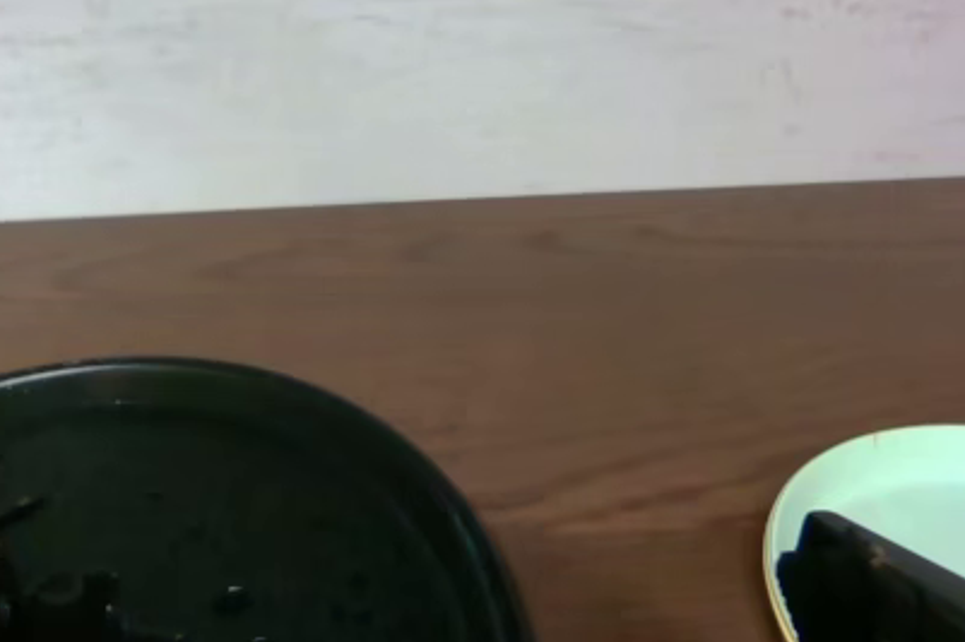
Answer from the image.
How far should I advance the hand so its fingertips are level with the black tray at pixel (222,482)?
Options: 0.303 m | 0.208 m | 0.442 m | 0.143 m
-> 0.208 m
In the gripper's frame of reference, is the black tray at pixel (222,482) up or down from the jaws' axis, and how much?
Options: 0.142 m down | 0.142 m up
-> 0.142 m down
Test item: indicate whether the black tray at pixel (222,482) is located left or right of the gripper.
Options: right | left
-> left
